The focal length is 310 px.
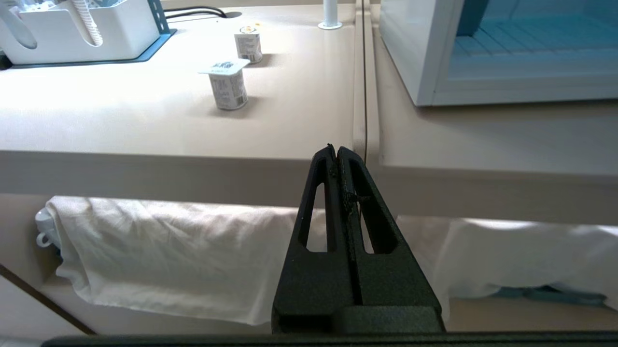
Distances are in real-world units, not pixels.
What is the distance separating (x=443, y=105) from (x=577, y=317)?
25.49 inches

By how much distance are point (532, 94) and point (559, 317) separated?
1.916 feet

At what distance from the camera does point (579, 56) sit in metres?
0.436

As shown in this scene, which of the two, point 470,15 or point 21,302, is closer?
point 470,15

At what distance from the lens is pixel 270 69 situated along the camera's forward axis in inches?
22.92

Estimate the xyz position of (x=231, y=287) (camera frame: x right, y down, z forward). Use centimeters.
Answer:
(-19.2, 27.5, 76.3)

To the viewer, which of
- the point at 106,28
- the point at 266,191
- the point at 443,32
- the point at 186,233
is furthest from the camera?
the point at 186,233

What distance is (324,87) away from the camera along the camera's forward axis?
0.518 m

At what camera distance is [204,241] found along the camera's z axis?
73.4 centimetres

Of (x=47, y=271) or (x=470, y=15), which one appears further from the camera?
(x=47, y=271)

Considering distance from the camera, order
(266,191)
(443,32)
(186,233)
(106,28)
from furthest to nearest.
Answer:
(186,233), (106,28), (266,191), (443,32)

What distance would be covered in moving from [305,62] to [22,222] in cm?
79.9

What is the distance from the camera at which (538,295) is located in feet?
2.378

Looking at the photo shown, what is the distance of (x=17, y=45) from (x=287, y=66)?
55.9 cm

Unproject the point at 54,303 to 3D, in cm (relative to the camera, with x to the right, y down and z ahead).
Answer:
(-72.0, 36.3, 87.7)

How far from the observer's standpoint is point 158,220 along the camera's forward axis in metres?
0.756

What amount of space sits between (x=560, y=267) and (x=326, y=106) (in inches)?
23.42

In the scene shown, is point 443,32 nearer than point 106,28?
Yes

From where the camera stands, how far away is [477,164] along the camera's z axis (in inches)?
14.47

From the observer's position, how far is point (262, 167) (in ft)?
1.321

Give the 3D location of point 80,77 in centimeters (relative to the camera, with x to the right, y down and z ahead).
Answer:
(-44.8, -19.0, 60.8)

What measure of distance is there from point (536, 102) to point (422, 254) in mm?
411

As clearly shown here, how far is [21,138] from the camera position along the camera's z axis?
0.458 m
